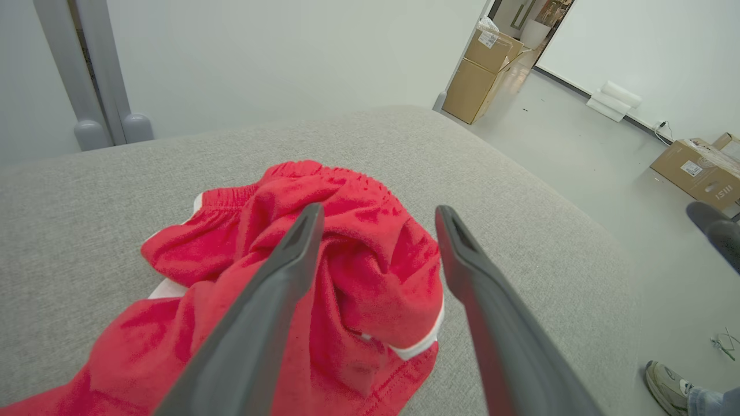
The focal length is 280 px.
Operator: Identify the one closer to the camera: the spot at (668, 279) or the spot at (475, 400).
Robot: spot at (475, 400)
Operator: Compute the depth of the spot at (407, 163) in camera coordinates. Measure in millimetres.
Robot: 378
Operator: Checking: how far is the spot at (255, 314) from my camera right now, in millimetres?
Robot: 64
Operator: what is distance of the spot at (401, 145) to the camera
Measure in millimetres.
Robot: 413
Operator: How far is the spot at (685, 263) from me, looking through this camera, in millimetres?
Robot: 1336
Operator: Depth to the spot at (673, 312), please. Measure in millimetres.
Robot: 1015
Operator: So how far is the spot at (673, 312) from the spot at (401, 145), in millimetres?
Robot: 1362
